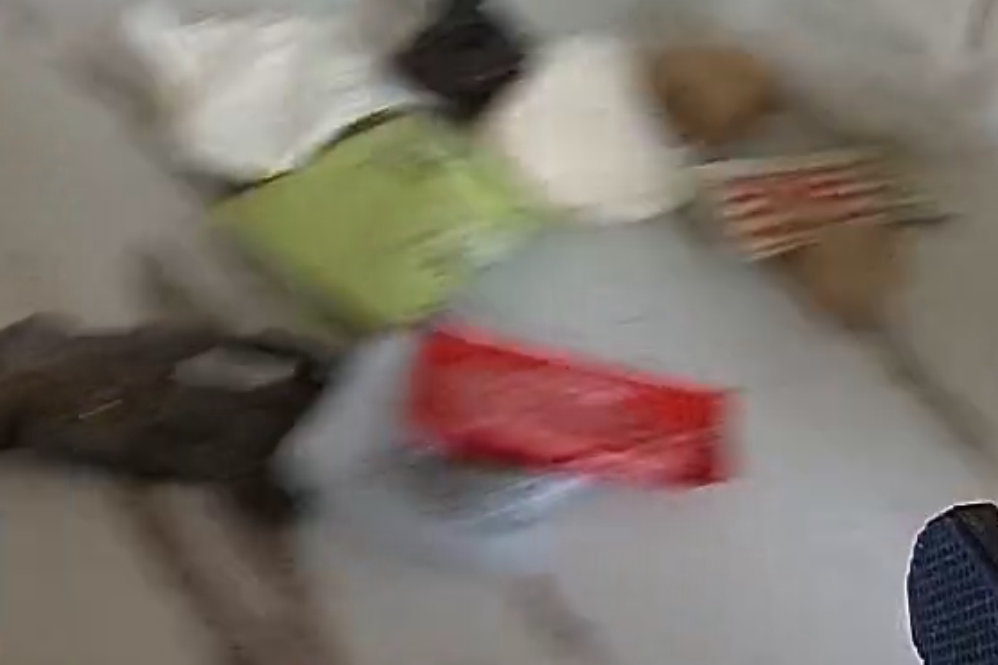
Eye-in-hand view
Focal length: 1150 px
> Counting the dark crumpled wrapper located at (131, 398) and the striped red-and-white wrapper located at (805, 201), how many lie further left in the image than the striped red-and-white wrapper located at (805, 201): one or none?
one
> If the red packet located at (563, 416) were spun around to face directly away from the striped red-and-white wrapper located at (805, 201), which side of the picture would it be facing, right or left?
left
> To crop the red packet located at (563, 416) out of this picture while leaving the dark crumpled wrapper located at (131, 398) in, which edge, right or left, should the crop come from?
right
